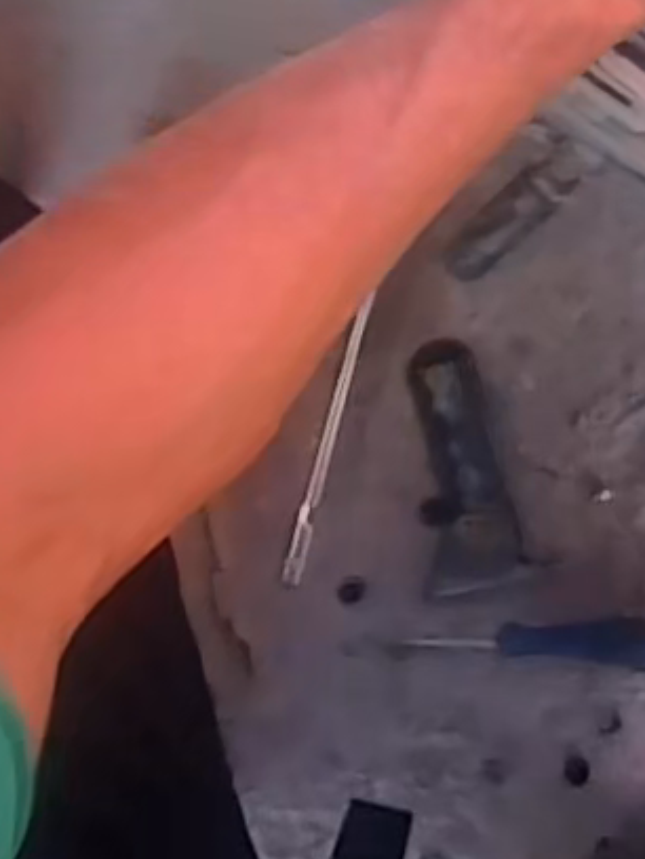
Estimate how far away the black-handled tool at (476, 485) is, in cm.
69.1
